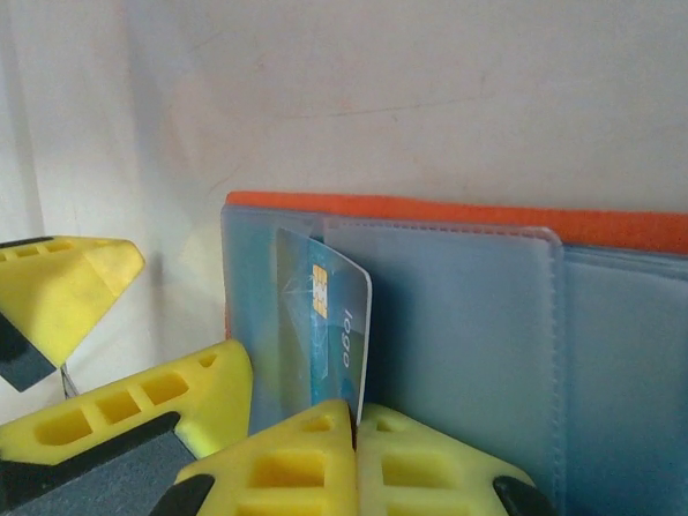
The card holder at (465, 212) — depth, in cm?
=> 8.0 centimetres
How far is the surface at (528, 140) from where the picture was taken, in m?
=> 0.071 metres
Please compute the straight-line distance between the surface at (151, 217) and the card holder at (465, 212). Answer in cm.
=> 17.8 centimetres
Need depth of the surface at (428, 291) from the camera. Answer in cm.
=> 8.6 centimetres
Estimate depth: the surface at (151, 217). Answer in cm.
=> 21.7 centimetres
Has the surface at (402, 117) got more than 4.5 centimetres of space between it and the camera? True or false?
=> true
